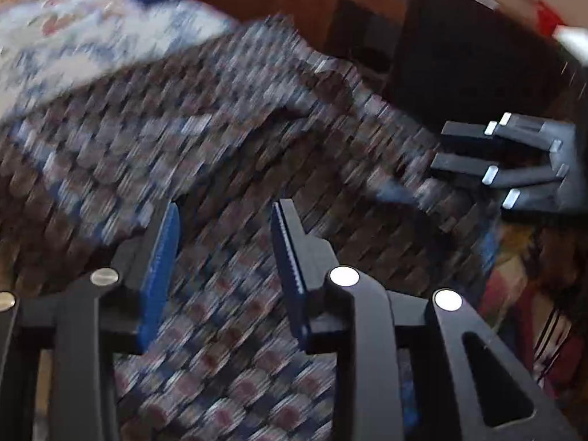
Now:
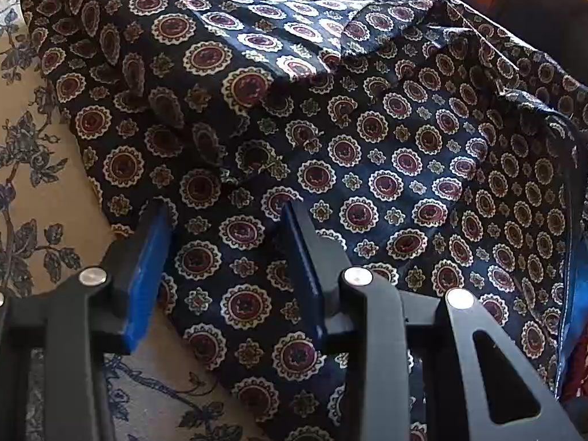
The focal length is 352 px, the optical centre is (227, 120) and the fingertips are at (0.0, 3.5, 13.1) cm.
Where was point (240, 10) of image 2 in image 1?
[87, 176]
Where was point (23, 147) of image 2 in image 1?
out of view
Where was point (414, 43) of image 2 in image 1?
[249, 158]
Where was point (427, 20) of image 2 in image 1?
[274, 121]
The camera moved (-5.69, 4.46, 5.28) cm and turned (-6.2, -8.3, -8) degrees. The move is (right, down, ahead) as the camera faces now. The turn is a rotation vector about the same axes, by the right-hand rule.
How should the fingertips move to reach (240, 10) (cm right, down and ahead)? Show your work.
In image 1: (87, 176)
Lens distortion: small
Corrected for the turn = (87, 176) rotated by (6.2, 8.3, 8) degrees = (141, 120)
Parallax in y = 120 − 10 = 110 px
Pixels from centre = 120 − 120 = 0 px
Depth = (focal length × move down − pixels from centre × move ahead) ÷ parallax = (352 × 4.46 − 0 × 5.28) ÷ 110 = (1569.92 − 0) ÷ 110 = 1569.92 ÷ 110 = 14.3 cm
Right of the camera = (x − centre x) × depth ÷ focal length = (240 − 227) × 14.3 ÷ 352 = 0.5 cm
Down from the camera = (y − centre y) × depth ÷ focal length = (10 − 120) × 14.3 ÷ 352 = -4.5 cm
Offset = (right, down, depth) − fingertips = (0.5, -4.5, 14.3) − (0.0, 3.5, 13.1) = (0.5, -8.0, 1.2) cm
Between the fingers? no
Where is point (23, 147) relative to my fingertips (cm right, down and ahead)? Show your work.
In image 1: out of view, so can't triangulate
Estimated depth ≈ 13.9 cm
Right of the camera ≈ -9.2 cm
Down from the camera ≈ 1.2 cm
Offset = (right, down, depth) − fingertips = (-9.2, 1.2, 13.9) − (0.0, 3.5, 13.1) = (-9.2, -2.3, 0.8) cm
Between the fingers? no
